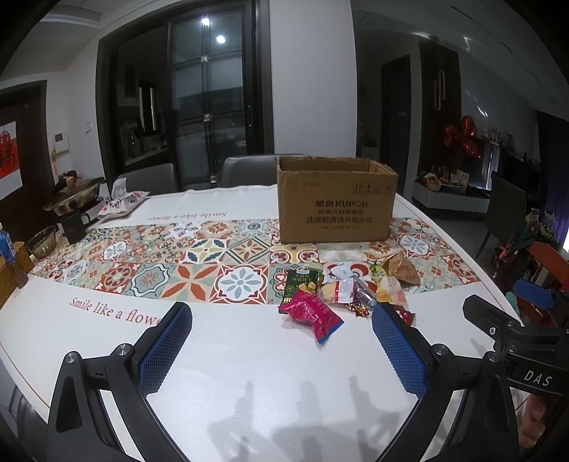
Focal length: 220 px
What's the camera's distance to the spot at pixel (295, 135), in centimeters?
139 centimeters.
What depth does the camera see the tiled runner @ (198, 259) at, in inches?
16 inches.
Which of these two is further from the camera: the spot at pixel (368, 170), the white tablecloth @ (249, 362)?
The spot at pixel (368, 170).
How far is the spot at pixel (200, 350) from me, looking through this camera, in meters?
0.24 meters.
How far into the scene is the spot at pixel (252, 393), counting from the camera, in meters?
0.19 meters.
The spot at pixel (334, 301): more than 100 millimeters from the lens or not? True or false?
True.
